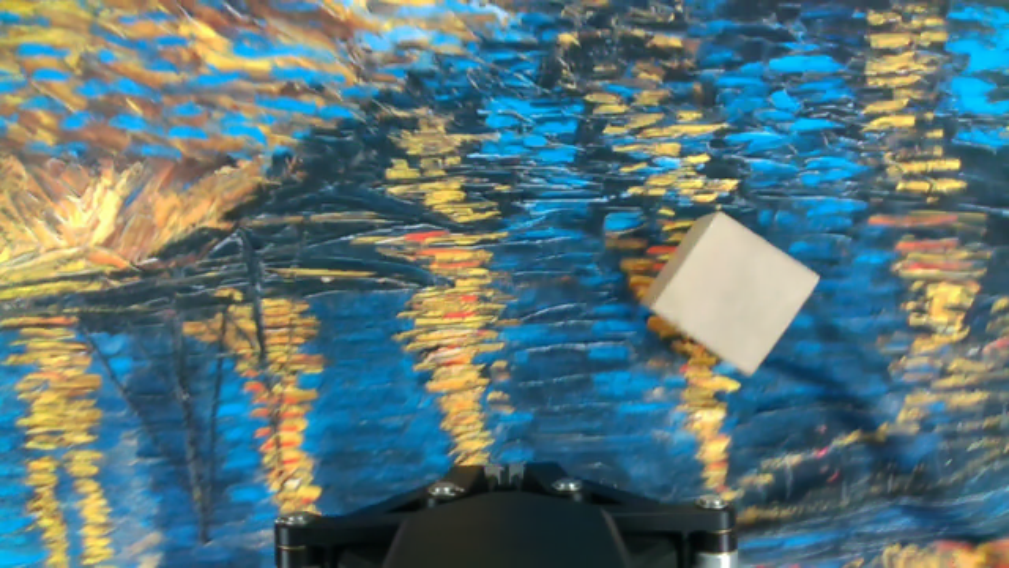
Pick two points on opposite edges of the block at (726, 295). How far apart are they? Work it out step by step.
Physical size: about 6.0 cm
Endpoints: (697, 340), (764, 239)
Apparent size = sqrt((764 - 697)^2 + (340 - 239)^2) = 121 px
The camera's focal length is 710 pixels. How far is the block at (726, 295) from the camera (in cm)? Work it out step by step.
Depth = focal length * physical size / apparent size = 710 * 6.0 / 121 = 35.2 cm
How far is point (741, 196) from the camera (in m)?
0.41
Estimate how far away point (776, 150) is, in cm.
40.4
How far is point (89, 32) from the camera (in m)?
0.43
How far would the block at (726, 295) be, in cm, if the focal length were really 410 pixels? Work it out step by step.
Depth = focal length * physical size / apparent size = 410 * 6.0 / 121 = 20.3 cm
